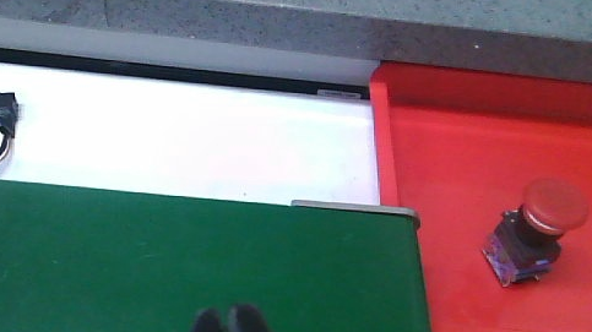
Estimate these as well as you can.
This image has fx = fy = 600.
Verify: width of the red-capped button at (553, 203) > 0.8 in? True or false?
true
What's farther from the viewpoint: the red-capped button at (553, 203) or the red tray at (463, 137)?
red tray
